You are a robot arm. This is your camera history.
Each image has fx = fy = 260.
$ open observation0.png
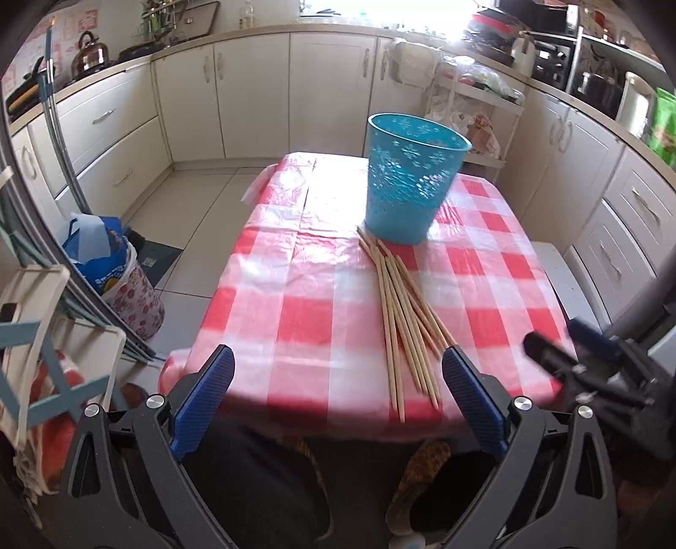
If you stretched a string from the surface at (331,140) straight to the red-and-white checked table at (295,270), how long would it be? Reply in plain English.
1083 mm or so.
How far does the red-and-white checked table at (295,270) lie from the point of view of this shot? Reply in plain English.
Around 321 mm.
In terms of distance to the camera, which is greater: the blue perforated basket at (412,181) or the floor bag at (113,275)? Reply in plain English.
The floor bag is the more distant one.
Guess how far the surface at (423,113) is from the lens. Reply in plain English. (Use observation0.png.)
It's roughly 996 mm from the lens.
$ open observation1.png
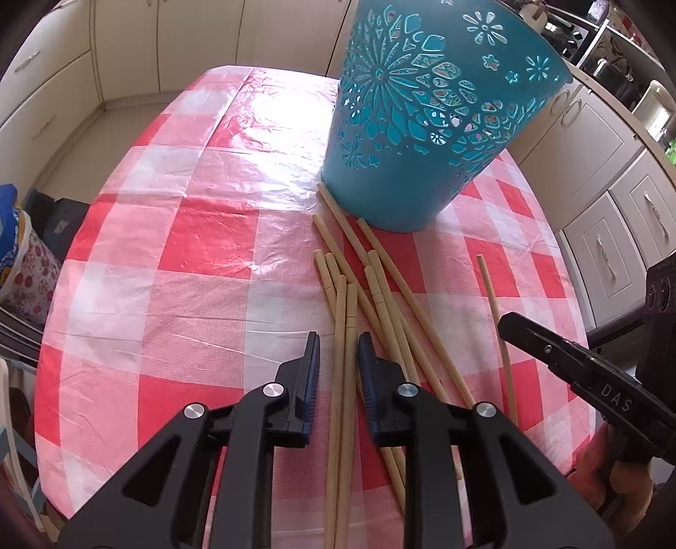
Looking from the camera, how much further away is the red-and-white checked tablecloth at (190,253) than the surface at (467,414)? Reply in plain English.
My estimate is 62 mm.
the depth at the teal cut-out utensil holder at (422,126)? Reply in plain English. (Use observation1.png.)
It's 105 mm away.
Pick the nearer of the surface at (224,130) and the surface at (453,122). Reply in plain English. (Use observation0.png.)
The surface at (453,122), I think.
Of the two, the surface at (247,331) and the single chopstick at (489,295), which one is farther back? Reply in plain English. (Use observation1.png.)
the single chopstick at (489,295)
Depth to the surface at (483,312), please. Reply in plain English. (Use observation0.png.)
298 mm, roughly.
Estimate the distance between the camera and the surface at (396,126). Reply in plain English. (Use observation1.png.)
Depth: 111 mm.
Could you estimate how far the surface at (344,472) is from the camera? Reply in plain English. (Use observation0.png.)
It's roughly 496 mm from the lens.
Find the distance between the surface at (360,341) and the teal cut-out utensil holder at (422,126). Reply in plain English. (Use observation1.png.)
The distance is about 106 mm.
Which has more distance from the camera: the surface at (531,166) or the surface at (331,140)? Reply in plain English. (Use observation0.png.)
Probably the surface at (331,140).
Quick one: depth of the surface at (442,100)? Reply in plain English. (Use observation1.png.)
Its depth is about 89 mm.
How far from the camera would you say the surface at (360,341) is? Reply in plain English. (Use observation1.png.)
Around 117 mm.
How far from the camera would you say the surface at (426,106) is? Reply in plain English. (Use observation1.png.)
It's about 95 mm away.
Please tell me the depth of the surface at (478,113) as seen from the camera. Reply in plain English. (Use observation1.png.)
The depth is 88 mm.
